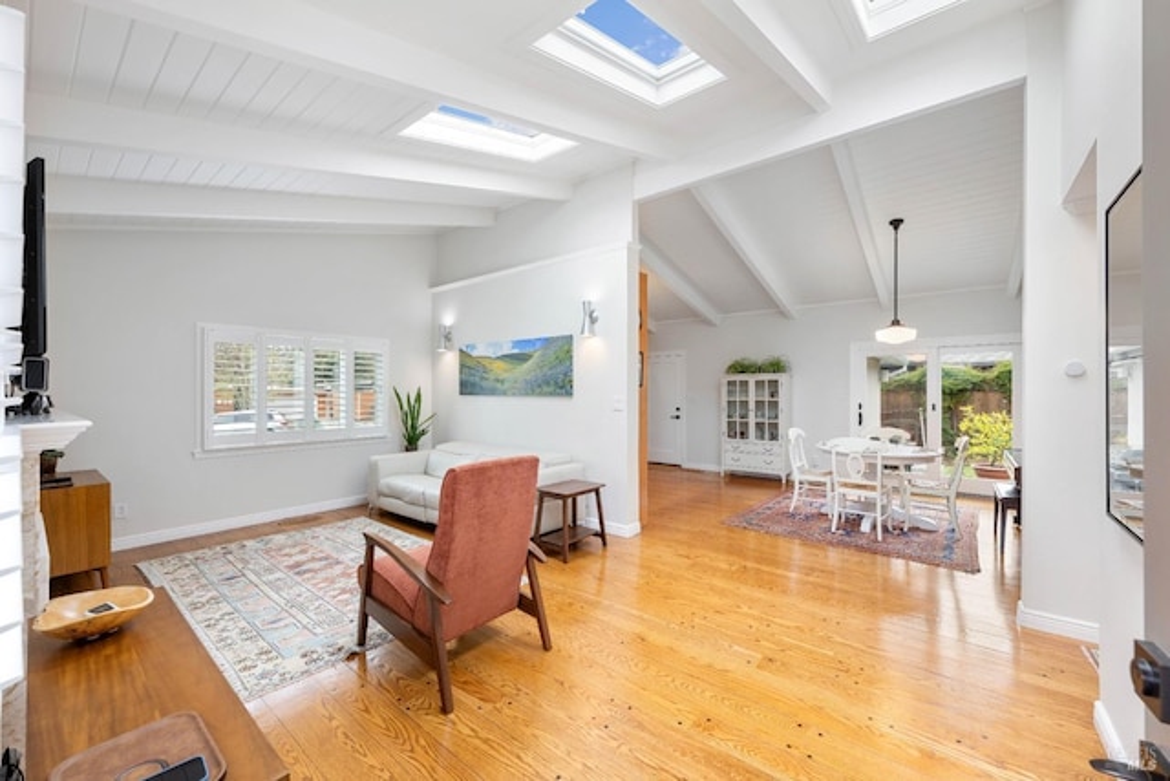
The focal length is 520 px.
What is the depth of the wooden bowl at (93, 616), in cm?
167.8
